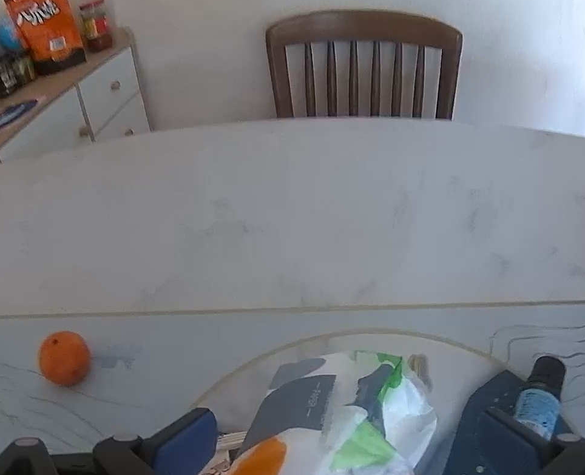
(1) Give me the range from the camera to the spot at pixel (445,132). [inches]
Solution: 19.2 in
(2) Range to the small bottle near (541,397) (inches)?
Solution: 7.9 in
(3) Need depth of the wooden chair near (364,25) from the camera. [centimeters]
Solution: 96.9 cm
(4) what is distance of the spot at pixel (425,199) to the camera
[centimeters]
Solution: 38.7 cm
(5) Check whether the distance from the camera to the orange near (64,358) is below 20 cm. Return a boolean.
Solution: false
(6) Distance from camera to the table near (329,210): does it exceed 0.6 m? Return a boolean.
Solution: false
